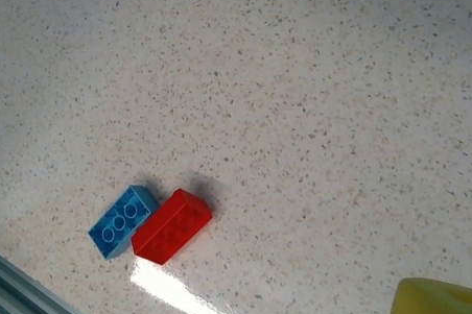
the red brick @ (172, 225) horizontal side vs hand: Left
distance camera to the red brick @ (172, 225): 32.5 centimeters
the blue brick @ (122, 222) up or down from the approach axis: Down
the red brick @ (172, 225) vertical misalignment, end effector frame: Down 12.8 centimeters
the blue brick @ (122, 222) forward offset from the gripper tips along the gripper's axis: 23.0 centimeters
